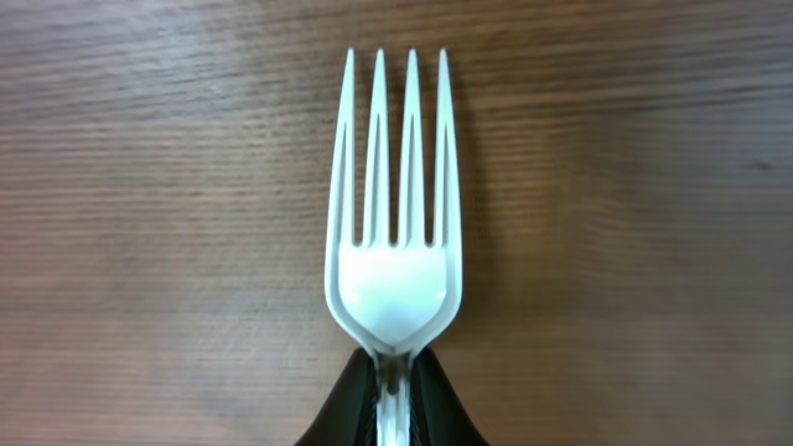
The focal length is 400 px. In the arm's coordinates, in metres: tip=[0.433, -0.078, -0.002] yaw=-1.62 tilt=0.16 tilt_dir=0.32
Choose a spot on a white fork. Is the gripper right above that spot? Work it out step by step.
White fork: pixel (392, 280)
Going straight down, the gripper lands at: (392, 366)
Offset right in the picture: about 0.000 m
Offset up in the picture: about 0.024 m
Picture right, in the arm's axes = (cos(yaw), sin(yaw)) = (cos(-1.62), sin(-1.62)) = (-0.049, -0.999)
Picture up, in the arm's axes = (-sin(yaw), cos(yaw)) = (0.999, -0.049)
Move = offset right * picture right + offset up * picture up = 0.000 * (-0.049, -0.999) + 0.024 * (0.999, -0.049) = (0.024, -0.001) m
New position = tip + move = (0.433, -0.078) + (0.024, -0.001) = (0.457, -0.079) m
Distance to move = sqrt(0.024^2 + (-0.001)^2) = 0.024 m
Lined up (within 0.02 m)? 0.024 >= 0.02, so no
